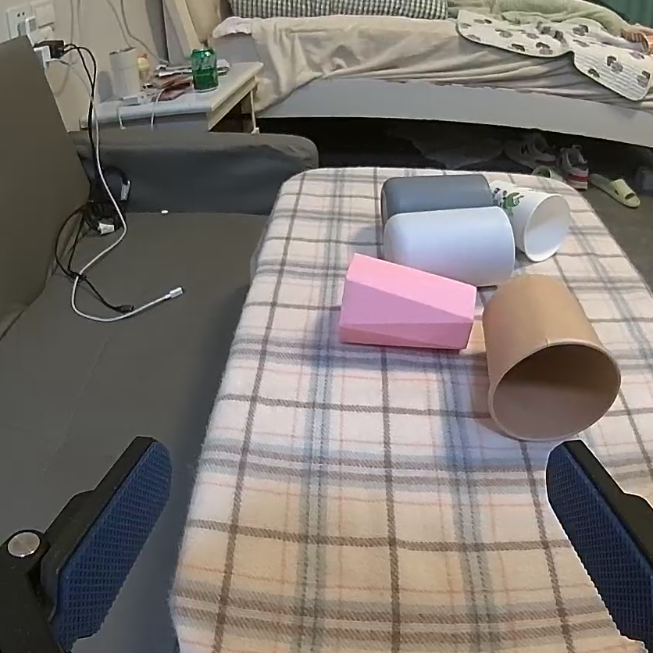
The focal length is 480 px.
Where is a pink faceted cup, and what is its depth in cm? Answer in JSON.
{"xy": [403, 304], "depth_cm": 33.9}
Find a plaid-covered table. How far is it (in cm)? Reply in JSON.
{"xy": [415, 540], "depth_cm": 25.2}
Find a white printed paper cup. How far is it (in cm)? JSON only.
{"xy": [536, 220], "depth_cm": 44.4}
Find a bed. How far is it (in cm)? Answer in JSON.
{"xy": [454, 64], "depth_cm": 143.1}
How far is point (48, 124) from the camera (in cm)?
76.6
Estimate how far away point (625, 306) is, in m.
0.410
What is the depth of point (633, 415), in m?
0.313
